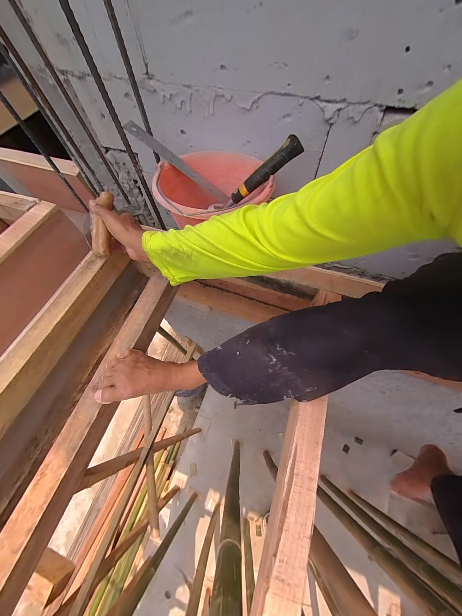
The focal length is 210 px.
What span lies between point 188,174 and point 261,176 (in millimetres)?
167

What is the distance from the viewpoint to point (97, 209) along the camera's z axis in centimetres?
38.8

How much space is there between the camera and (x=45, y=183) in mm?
825

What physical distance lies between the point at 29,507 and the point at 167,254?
1.468 ft

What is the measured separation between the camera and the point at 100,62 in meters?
0.434

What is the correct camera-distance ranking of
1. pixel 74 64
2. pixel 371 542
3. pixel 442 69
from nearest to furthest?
pixel 442 69 → pixel 74 64 → pixel 371 542

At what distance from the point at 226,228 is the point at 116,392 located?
1.112 ft

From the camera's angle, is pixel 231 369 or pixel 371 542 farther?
pixel 371 542

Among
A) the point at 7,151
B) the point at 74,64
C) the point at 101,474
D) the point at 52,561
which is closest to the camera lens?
the point at 74,64

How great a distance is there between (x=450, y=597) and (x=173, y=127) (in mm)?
2333

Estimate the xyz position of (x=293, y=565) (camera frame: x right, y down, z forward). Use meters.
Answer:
(0.084, 0.345, 0.284)

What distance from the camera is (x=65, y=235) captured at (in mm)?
700

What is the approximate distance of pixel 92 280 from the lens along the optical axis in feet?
1.750

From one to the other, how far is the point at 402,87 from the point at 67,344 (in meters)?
0.818

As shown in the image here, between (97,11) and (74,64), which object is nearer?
(97,11)

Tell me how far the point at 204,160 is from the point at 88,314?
0.480 m

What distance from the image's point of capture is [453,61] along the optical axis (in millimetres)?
296

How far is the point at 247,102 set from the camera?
40.7 centimetres

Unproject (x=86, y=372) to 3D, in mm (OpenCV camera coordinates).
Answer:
(-419, 188, 616)

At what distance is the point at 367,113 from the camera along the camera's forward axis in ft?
1.210

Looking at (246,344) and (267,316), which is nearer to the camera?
(246,344)

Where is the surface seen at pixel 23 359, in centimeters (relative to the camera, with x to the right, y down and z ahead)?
(-43.0, 10.6, 43.9)

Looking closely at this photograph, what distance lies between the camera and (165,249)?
0.348 meters
